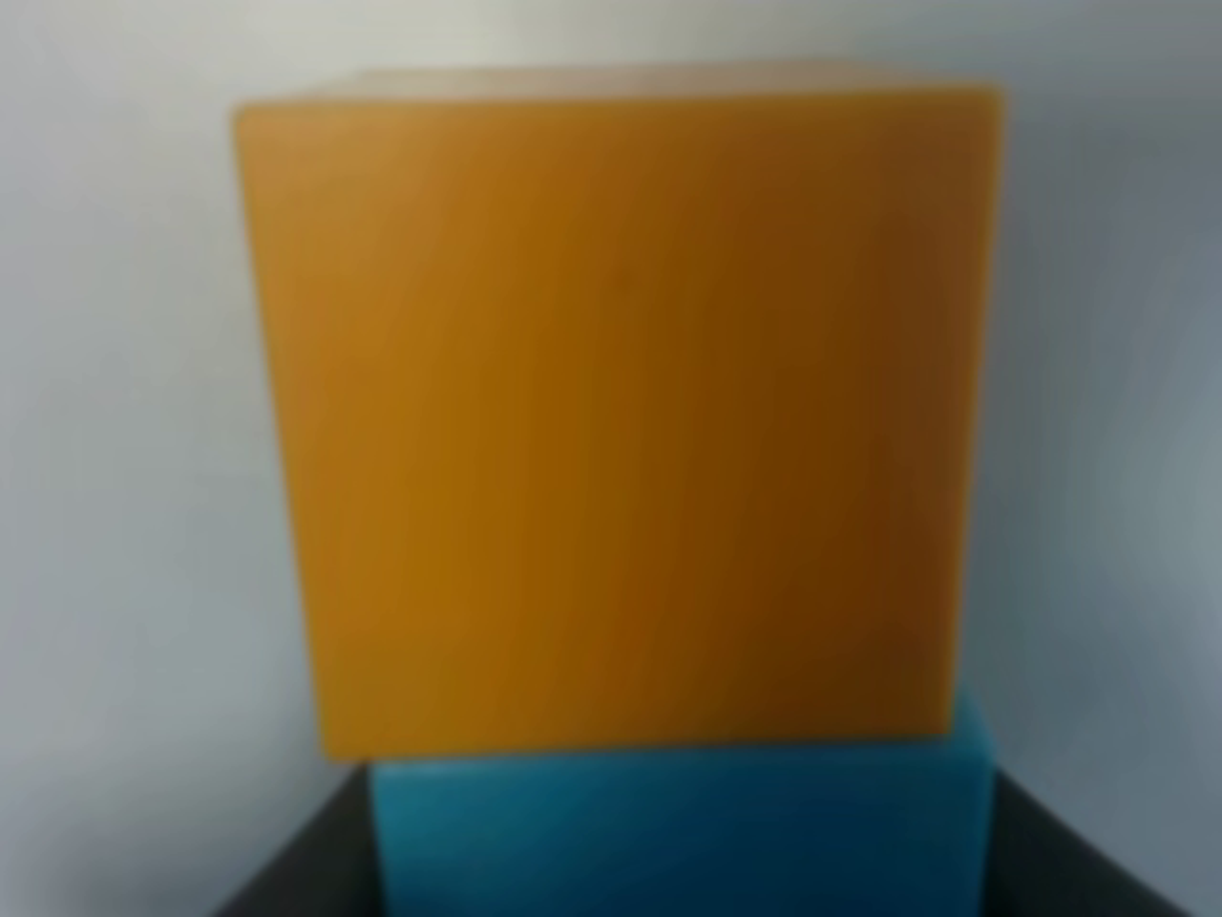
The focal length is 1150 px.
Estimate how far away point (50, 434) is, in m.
0.102
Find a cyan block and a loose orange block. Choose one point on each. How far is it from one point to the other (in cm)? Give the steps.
Cyan block: pixel (678, 831), depth ≈ 8.5 cm
Loose orange block: pixel (613, 423), depth ≈ 7.2 cm
Gap across the image ≈ 3.0 cm
Depth gap = 8.5 - 7.2 = 1.3 cm
Distance = sqrt(gap across the image^2 + depth gap^2) = sqrt(3.0^2 + 1.3^2) = 3.3 cm
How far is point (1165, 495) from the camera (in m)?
0.112
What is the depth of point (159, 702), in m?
0.112
